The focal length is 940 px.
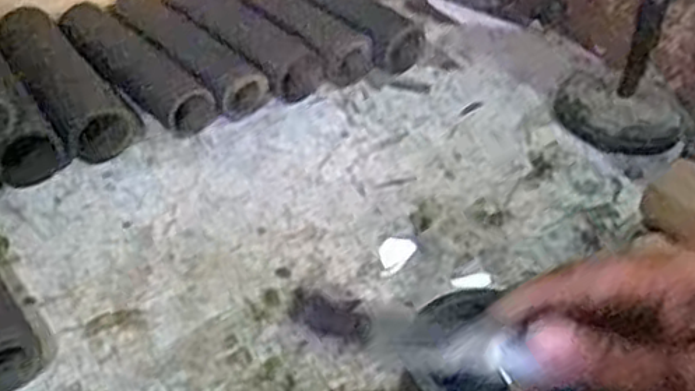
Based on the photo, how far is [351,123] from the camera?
32.69 inches

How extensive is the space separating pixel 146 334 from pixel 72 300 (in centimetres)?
6.0

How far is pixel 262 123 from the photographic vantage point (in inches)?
31.78

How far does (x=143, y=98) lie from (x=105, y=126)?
0.156 feet

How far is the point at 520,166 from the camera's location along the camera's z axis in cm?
80.0

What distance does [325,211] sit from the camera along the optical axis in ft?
2.424

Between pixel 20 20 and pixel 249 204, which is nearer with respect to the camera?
pixel 249 204

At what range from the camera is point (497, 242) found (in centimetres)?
73.4

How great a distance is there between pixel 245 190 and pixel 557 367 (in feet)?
1.347

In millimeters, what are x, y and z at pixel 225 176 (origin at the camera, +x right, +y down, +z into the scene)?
(-98, -15, 755)

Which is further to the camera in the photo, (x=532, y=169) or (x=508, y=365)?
(x=532, y=169)

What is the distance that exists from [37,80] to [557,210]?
0.433 metres

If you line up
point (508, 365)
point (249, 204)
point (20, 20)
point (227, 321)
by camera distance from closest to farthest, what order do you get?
point (508, 365)
point (227, 321)
point (249, 204)
point (20, 20)

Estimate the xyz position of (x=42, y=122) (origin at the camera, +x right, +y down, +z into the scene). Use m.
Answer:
(-0.240, -0.057, 0.721)

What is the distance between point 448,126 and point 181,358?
0.340 meters

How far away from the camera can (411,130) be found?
82.9cm

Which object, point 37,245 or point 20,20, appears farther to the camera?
point 20,20

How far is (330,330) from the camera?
64.8 cm

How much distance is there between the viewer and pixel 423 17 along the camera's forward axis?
98.0 centimetres

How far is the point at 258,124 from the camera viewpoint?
80.4 cm

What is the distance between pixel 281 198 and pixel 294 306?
0.365 ft

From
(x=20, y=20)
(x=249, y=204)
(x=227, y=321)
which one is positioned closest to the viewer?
(x=227, y=321)

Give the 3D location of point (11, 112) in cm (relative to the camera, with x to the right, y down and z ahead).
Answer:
(-25.6, -6.3, 69.7)
